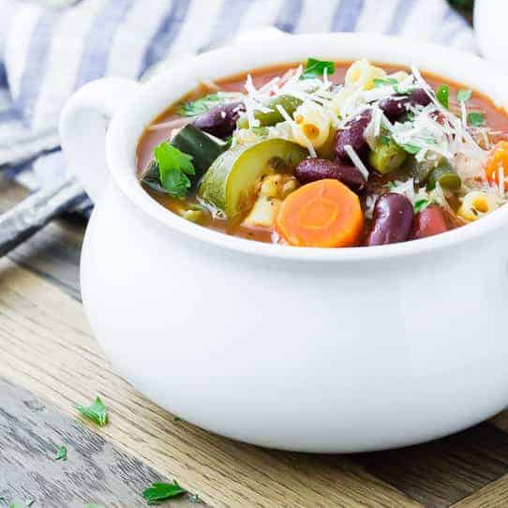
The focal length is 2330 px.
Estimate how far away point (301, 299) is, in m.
0.589
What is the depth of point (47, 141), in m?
0.780
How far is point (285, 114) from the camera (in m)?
0.628
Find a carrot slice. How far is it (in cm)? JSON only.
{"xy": [321, 216], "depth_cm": 60.2}
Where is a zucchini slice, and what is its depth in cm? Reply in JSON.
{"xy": [246, 173], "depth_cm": 62.0}
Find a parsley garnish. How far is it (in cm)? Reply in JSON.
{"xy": [173, 169], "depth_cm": 62.7}
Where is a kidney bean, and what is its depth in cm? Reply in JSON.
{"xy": [329, 172], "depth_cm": 61.5}
